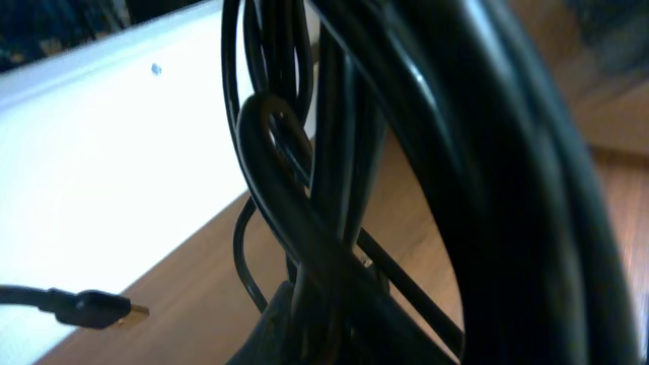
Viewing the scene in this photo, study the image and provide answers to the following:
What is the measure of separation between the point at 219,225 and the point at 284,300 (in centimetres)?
68.5

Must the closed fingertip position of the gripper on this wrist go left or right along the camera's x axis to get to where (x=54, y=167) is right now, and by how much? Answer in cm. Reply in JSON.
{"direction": "left", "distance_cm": 40.4}

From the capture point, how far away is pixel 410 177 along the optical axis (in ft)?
2.441

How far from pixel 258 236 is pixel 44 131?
387mm

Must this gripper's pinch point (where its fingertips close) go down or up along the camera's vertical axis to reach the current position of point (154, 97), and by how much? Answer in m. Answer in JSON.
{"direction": "up", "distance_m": 0.183}

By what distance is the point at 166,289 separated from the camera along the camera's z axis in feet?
2.013

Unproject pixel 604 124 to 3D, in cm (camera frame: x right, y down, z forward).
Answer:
(59.3, -12.5, 69.1)

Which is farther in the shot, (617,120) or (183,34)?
(617,120)

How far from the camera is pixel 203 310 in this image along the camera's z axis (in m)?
0.567

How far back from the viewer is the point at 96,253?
1.866 feet

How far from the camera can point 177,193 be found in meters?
0.660

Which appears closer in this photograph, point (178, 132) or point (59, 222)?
point (59, 222)

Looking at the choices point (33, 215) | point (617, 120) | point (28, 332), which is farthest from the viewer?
point (617, 120)

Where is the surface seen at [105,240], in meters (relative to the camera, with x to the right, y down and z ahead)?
(-0.386, 0.102, 0.575)

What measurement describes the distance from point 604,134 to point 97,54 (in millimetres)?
985

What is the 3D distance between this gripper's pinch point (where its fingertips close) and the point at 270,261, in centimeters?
55.4

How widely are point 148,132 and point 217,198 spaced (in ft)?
0.707

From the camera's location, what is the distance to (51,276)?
525mm

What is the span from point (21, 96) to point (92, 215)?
20.2cm

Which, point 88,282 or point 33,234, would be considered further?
point 88,282

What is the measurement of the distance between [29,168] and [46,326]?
0.272m

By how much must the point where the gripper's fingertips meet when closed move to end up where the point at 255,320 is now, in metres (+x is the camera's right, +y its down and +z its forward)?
(-0.114, 0.192, 0.443)

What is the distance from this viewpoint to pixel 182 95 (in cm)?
60.8

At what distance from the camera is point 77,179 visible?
51.6cm

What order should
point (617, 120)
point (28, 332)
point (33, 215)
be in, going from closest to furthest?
point (33, 215), point (28, 332), point (617, 120)

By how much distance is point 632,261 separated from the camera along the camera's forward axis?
1.676 ft

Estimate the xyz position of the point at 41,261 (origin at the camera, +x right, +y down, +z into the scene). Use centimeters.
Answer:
(-44.3, 12.2, 50.8)
